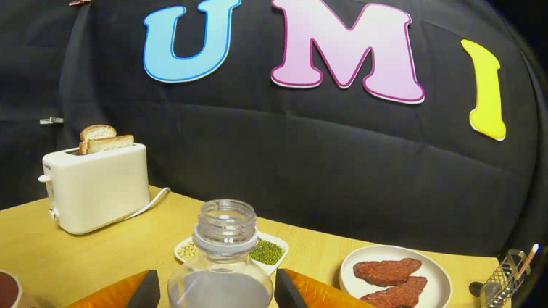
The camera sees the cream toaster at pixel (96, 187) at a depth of 33.4 cm.
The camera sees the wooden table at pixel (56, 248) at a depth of 24.2 cm.
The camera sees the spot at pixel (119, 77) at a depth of 64.9 cm.
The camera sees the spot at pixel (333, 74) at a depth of 48.5 cm.
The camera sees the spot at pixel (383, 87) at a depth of 46.4 cm.
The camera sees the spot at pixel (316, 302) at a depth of 9.6 cm.
